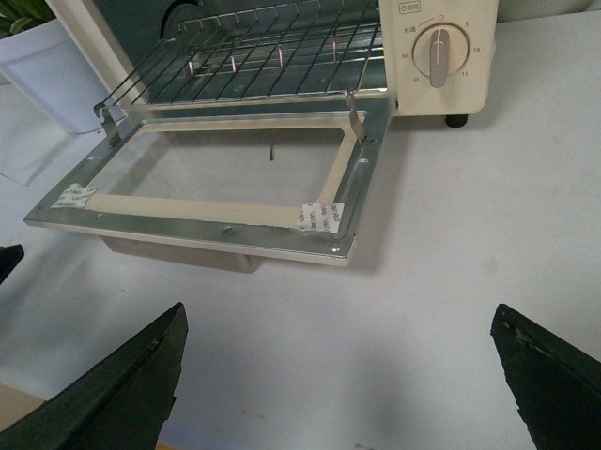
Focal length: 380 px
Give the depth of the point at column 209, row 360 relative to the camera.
The camera sees the point at column 209, row 360 at a depth of 23.4 cm.

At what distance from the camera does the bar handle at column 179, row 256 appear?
The depth of the bar handle at column 179, row 256 is 29.1 cm.

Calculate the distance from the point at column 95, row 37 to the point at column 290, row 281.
The point at column 95, row 37 and the point at column 290, row 281 are 29.9 cm apart.

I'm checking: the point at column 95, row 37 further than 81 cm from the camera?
No.

